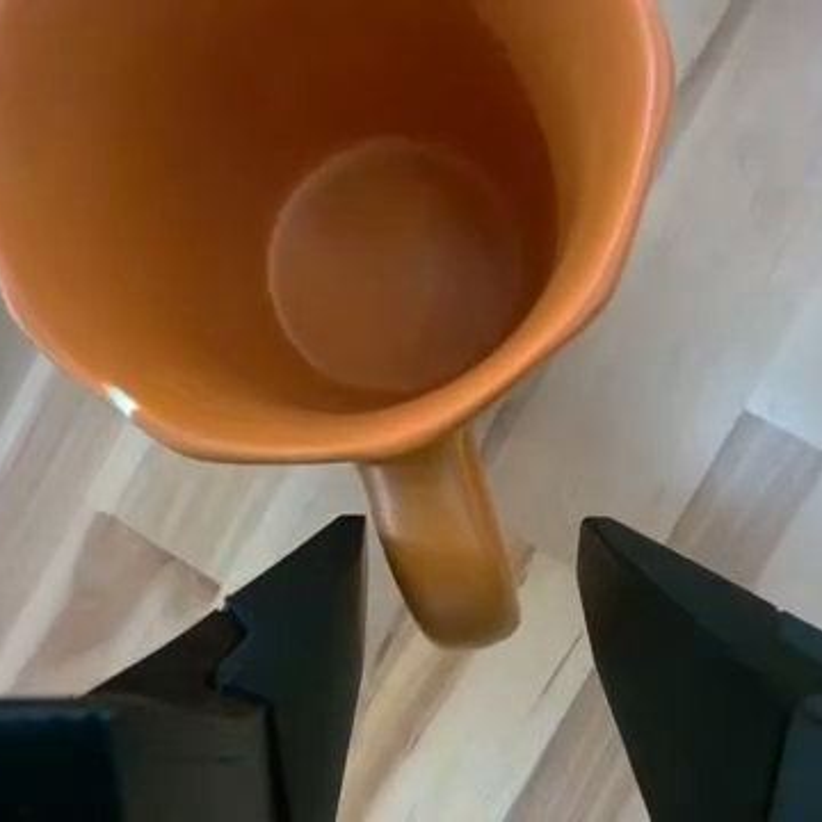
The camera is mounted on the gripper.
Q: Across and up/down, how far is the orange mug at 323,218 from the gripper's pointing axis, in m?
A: 0.029 left, 0.041 up
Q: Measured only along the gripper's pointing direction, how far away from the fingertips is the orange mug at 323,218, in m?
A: 0.067
